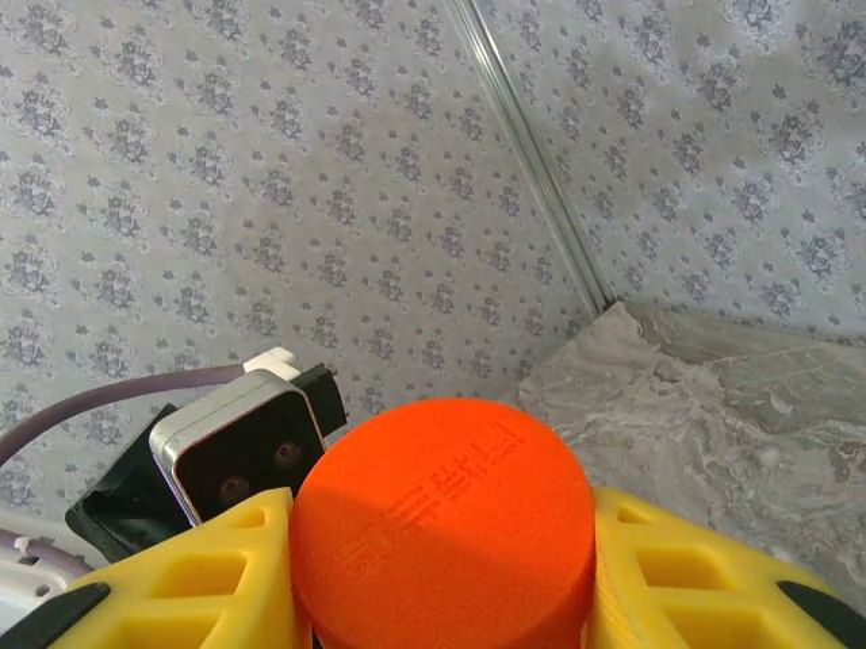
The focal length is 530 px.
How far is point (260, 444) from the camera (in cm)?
15.2
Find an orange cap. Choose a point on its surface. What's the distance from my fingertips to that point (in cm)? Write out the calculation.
Where the fingertips would meet: pixel (440, 525), depth ≈ 9.3 cm
Orange cap: pixel (440, 530), depth ≈ 7.8 cm
Ahead = object depth − fingertip depth = 7.8 − 9.3 = -1.5 cm
Right of the fingertips ≈ 0.0 cm
Down from the fingertips ≈ -0.5 cm
Straight-line distance = √(ahead² + right² + down²) = √((-1.5)² + 0.0² + (-0.5)²) = 1.6 cm
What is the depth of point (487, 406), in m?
0.097
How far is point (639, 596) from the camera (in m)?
0.064
